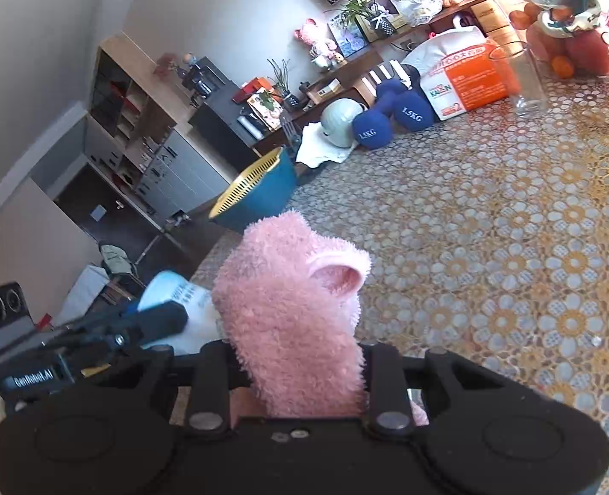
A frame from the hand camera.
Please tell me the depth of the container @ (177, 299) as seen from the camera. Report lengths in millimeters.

162 mm

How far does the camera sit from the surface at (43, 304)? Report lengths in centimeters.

287.4 cm

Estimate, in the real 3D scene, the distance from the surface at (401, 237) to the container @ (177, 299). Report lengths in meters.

0.220 m

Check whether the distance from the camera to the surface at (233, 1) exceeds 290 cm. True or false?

false

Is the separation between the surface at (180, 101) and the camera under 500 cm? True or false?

true

